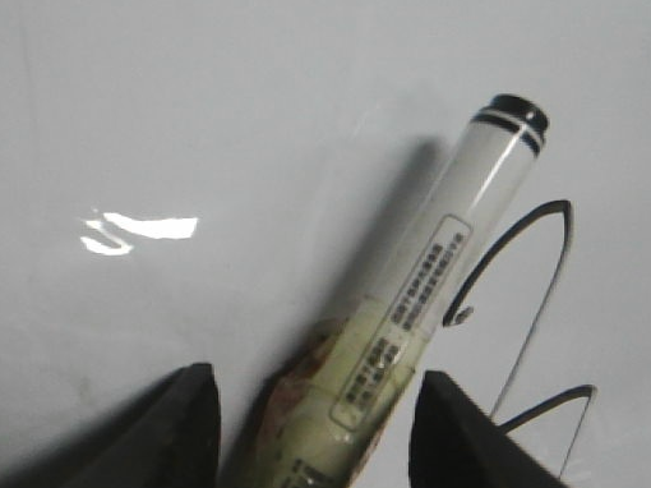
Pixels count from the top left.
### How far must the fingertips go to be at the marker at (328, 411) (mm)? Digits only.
9

